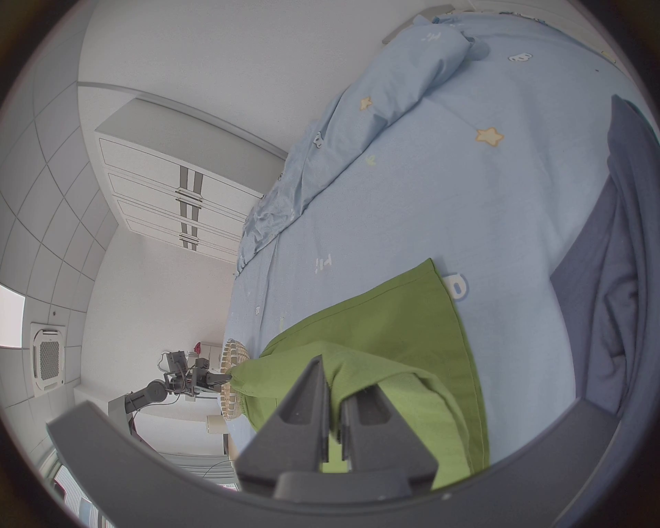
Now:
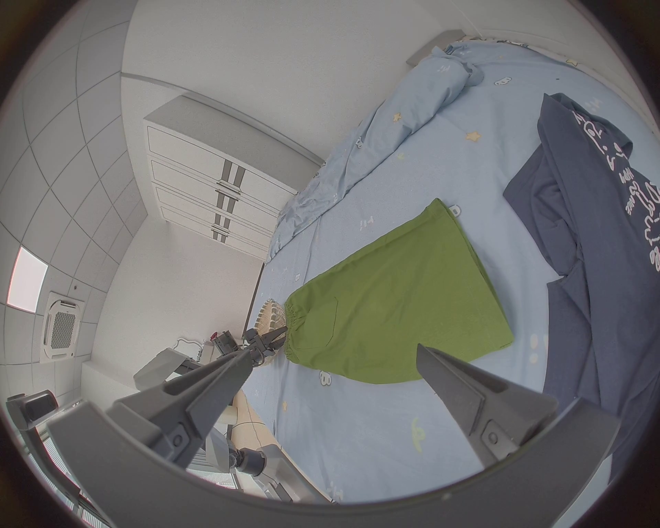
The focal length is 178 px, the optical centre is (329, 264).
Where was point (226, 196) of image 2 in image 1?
[188, 204]
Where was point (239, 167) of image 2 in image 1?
[197, 173]
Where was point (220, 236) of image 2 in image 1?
[190, 245]
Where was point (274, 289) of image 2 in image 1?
[240, 315]
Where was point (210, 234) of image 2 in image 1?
[180, 243]
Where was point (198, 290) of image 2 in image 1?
[176, 300]
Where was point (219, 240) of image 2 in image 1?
[190, 248]
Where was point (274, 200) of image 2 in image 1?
[239, 205]
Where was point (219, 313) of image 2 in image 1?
[200, 322]
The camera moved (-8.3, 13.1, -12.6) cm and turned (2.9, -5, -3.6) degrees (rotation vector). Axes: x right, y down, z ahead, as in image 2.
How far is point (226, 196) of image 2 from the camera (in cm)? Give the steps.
Match in image 1: (188, 204)
Lens distortion: too large to triangulate
Depth by eye ~ 152.3 cm
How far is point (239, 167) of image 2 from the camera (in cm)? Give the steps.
Match in image 1: (197, 173)
Lens distortion: too large to triangulate
Depth by eye ~ 122.6 cm
